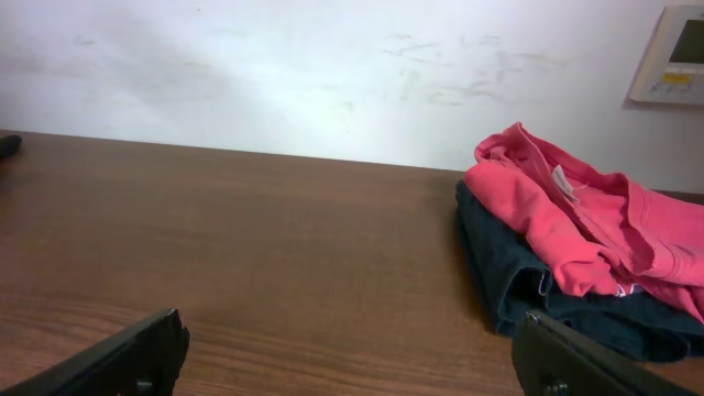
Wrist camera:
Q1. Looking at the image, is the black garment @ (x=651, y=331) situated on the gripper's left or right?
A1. Right.

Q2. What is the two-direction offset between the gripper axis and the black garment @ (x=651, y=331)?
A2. Right: 0.246 m, then down: 0.148 m.

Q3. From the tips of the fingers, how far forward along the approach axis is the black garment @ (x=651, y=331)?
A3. About 0.147 m.

